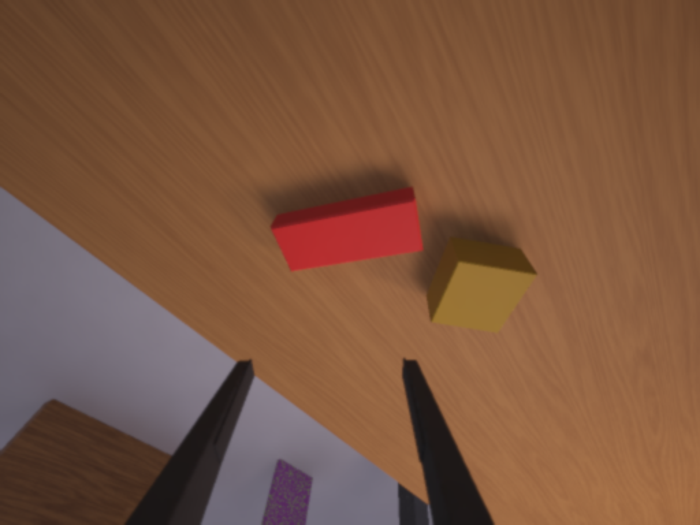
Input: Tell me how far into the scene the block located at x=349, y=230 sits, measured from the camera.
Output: approximately 166 mm
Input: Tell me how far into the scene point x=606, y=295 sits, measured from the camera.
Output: approximately 200 mm
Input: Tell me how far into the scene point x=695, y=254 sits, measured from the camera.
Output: approximately 176 mm
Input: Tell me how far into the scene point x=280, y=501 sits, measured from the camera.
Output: approximately 1845 mm
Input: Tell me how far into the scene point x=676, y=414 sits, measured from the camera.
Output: approximately 273 mm
